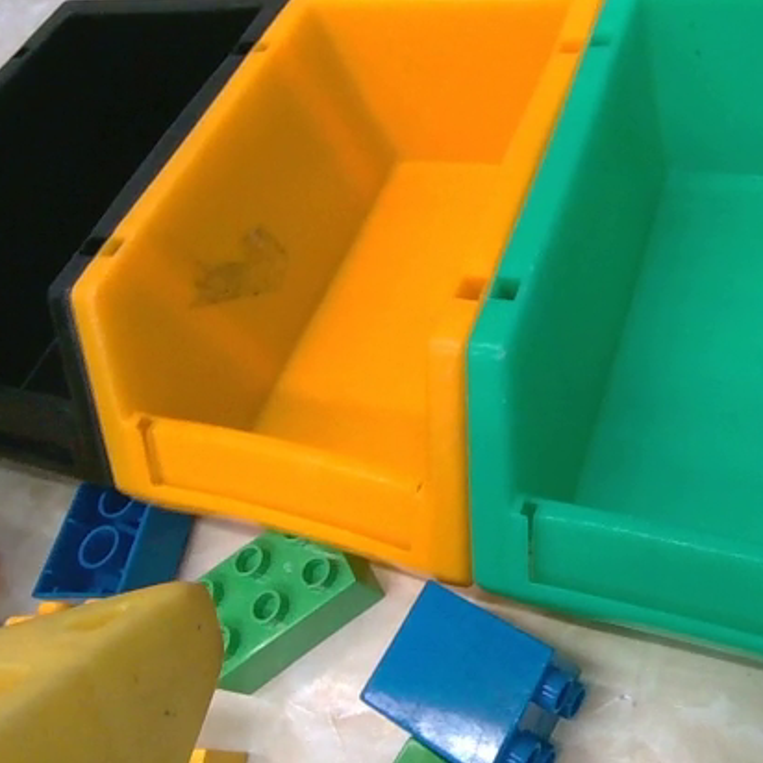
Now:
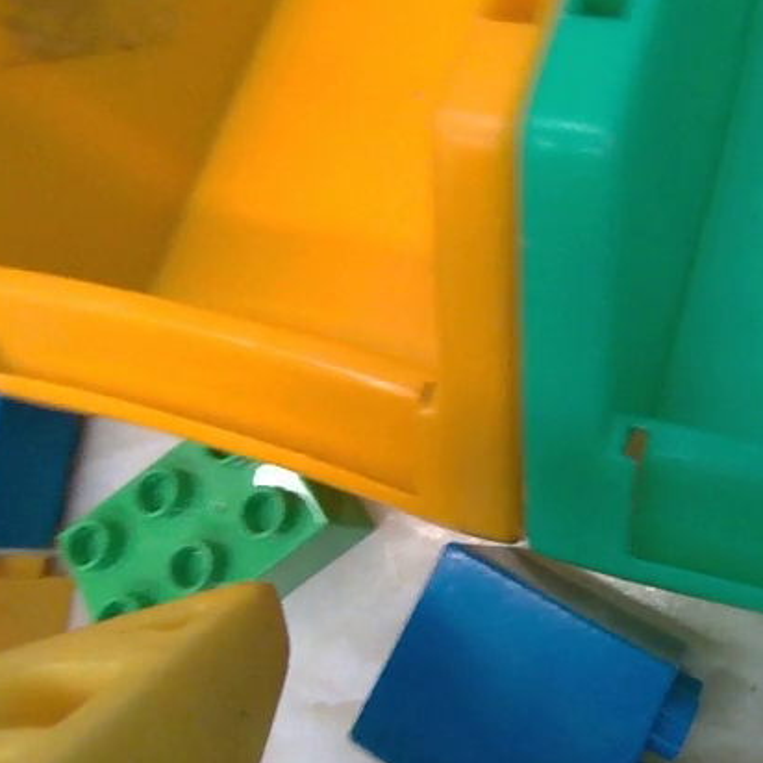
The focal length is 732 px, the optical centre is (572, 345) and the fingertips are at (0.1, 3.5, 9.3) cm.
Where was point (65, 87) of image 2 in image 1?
[220, 317]
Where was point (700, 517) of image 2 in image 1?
[564, 549]
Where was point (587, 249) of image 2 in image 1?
[500, 401]
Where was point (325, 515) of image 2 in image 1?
[354, 576]
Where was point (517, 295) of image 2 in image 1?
[470, 424]
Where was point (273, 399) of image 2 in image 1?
[325, 494]
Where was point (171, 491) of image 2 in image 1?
[257, 560]
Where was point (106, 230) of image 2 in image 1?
[230, 399]
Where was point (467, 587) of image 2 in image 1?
[437, 604]
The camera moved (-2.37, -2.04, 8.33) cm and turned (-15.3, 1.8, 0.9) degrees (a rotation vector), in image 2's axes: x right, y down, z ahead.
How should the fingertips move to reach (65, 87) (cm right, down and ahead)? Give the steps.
Same point in image 1: (220, 317)
Lens distortion: small
With the camera's turn undone = (220, 317) rotated by (15.3, -1.8, -0.9) degrees = (172, 118)
Disparity in x = 172 - 65 = 107 px
Pixels from centre = 172 - 572 = -400 px
Depth = (focal length · move right - pixels from centre · move ahead) / disparity = (732 · (-2.37) - (-400) · 8.33) / 107 = (-1734.84 - (-3332)) / 107 = 1597.16 / 107 = 14.9 cm
Right of the camera ≈ -10.5 cm
Down from the camera ≈ -5.4 cm
From the fingertips = (right, down, depth) - fingertips = (-10.5, -5.4, 14.9) - (0.1, 3.5, 9.3) = (-10.6, -8.9, 5.6) cm
If I closed now, would that point be between the fingertips? no
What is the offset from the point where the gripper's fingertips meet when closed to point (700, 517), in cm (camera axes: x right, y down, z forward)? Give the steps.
Same point in image 1: (564, 549)
Lens distortion: small
With the camera's turn undone = (564, 549) rotated by (15.3, -1.8, -0.9) degrees = (543, 349)
Disparity in y = 349 - 517 = -168 px
Pixels from centre = 349 - 345 = 4 px
Depth = (focal length · move down - pixels from centre · move ahead) / disparity = (732 · (-2.04) - 4 · 8.33) / (-168) = (-1493.28 - 33.32) / (-168) = -1526.6 / (-168) = 9.1 cm
Right of the camera = (x - centre x) · depth / focal length = (700 - 572) · 9.1 / 732 = 1.6 cm
Down from the camera = (y - centre y) · depth / focal length = (517 - 345) · 9.1 / 732 = 2.1 cm
From the fingertips = (right, down, depth) - fingertips = (1.6, 2.1, 9.1) - (0.1, 3.5, 9.3) = (1.5, -1.4, -0.2) cm
If I closed now, would that point be between the fingertips? maybe
